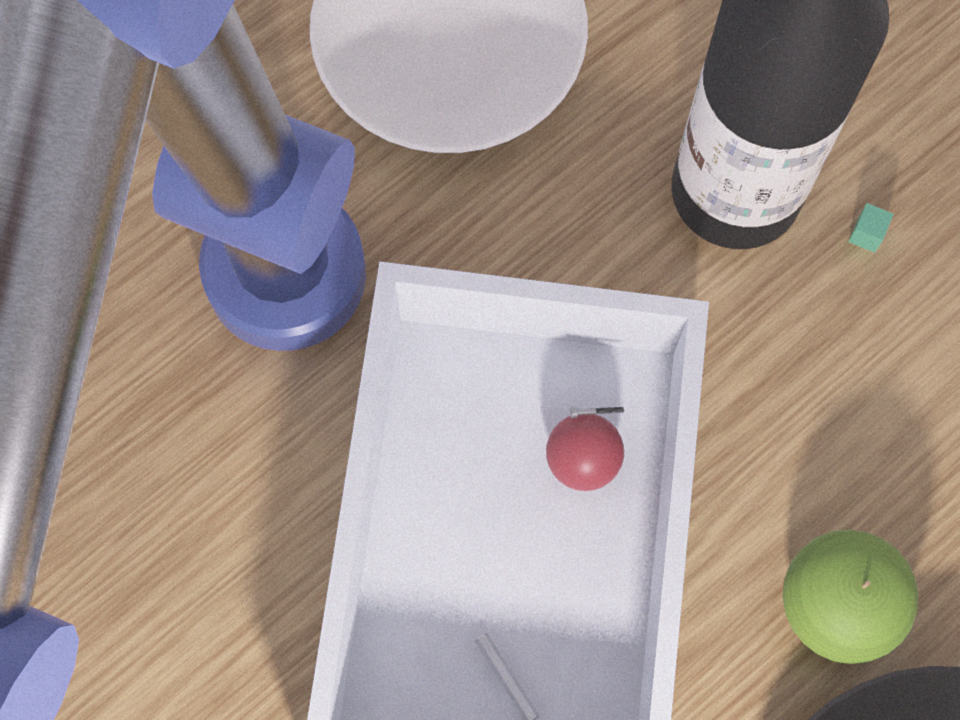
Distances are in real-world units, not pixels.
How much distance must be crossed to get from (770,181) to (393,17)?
0.304 metres

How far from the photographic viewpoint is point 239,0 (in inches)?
43.75

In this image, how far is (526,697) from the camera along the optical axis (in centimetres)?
96.2

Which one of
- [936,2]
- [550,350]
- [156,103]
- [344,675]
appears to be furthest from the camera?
[936,2]

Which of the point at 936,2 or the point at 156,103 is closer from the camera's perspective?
the point at 156,103

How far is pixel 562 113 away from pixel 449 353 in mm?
187

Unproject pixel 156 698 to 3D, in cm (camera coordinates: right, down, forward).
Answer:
(-19.5, 20.4, 97.0)

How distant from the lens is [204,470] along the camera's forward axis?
101.2 centimetres

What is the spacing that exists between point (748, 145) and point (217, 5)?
391 mm

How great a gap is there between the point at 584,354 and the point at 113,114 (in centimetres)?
49.1

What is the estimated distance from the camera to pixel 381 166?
3.525 ft

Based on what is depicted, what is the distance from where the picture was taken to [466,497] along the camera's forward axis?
39.53 inches

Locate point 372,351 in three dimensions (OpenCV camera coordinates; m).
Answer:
(-0.064, -0.005, 0.957)

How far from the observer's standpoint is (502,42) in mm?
1098

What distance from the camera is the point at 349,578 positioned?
916 mm

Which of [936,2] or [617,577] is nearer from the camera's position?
[617,577]

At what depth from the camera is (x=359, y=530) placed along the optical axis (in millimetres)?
936
